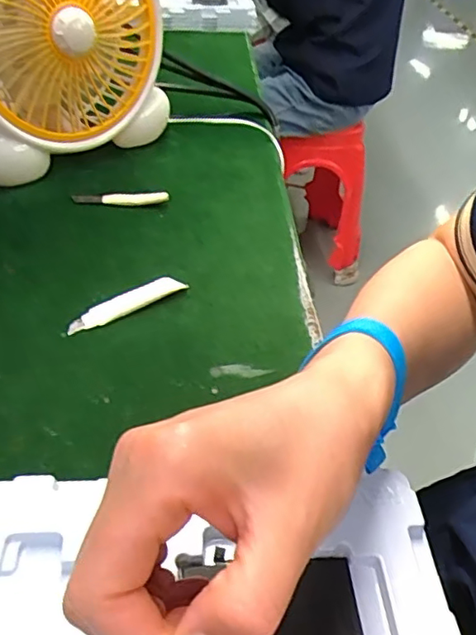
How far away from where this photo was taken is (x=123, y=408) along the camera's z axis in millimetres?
359

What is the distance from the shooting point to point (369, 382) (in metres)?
0.226

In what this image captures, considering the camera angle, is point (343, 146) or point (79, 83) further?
point (343, 146)

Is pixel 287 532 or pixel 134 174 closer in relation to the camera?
pixel 287 532

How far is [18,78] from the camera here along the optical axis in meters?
0.537

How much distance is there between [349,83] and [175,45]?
0.530 metres

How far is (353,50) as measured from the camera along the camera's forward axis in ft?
4.039

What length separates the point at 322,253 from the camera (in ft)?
5.959

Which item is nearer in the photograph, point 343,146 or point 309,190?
point 343,146

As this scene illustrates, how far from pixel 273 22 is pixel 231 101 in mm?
1355

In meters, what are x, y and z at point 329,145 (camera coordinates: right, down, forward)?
(0.228, -0.427, 1.435)

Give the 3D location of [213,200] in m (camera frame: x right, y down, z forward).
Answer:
(-0.023, -0.111, 0.549)

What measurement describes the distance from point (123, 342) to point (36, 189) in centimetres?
22.2

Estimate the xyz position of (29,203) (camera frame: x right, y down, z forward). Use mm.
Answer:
(-187, -102, 519)

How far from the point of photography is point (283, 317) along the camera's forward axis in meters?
0.436

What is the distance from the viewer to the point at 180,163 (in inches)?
23.99

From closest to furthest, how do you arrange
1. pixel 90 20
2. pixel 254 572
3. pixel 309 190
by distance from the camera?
1. pixel 254 572
2. pixel 90 20
3. pixel 309 190

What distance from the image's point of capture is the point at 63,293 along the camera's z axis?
0.434 metres

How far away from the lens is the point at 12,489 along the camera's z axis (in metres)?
0.296

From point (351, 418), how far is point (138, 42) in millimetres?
488

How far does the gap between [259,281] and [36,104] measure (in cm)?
31.2

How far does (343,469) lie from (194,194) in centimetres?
41.2

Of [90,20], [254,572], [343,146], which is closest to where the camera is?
[254,572]
